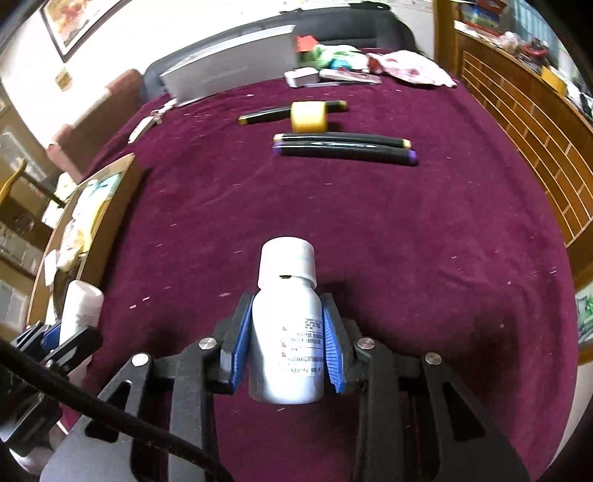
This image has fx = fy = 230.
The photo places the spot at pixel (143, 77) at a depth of 118.5 cm.
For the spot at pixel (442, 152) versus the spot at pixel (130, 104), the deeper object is the spot at pixel (130, 104).
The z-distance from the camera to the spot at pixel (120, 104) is 106.3 cm.
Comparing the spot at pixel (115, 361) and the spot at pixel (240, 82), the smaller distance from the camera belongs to the spot at pixel (115, 361).
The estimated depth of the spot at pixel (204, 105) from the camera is 37.2 cm.
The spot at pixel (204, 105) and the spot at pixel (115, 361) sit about 44.4 cm from each other.
